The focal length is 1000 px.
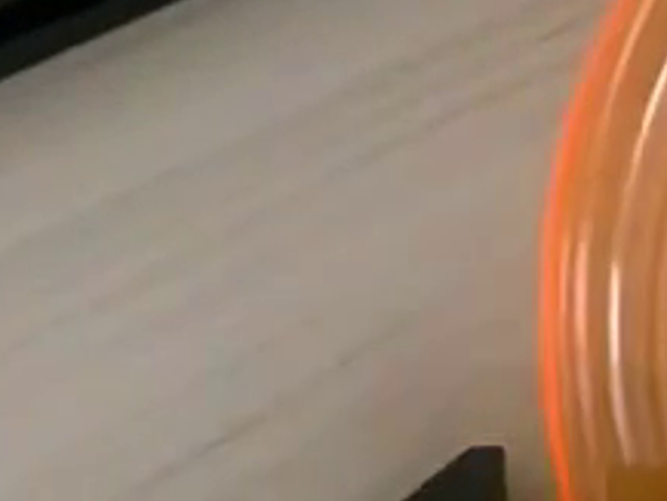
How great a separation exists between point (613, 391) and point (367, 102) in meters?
0.041

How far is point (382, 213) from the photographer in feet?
0.355

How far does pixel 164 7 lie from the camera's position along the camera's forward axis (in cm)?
11.5

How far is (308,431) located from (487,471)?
0.065 feet

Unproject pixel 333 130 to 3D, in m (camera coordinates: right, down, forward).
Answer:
(0.000, -0.013, 0.110)

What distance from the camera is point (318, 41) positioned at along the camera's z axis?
0.368 ft

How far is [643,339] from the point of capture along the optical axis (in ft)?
0.338

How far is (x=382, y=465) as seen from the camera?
10.3cm

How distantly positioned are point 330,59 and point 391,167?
0.53 inches

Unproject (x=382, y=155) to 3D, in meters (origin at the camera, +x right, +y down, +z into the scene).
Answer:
(0.006, -0.010, 0.109)

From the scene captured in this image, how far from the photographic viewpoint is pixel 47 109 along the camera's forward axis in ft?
0.373

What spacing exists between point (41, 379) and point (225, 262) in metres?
0.022

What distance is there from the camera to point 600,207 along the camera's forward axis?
10.6cm

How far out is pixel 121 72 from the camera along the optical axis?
11.4cm

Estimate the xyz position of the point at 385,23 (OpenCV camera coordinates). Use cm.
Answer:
(0.6, -2.5, 11.2)

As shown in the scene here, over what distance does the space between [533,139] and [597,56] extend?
0.040 feet

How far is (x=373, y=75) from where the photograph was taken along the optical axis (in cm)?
11.1

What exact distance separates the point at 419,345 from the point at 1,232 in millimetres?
45
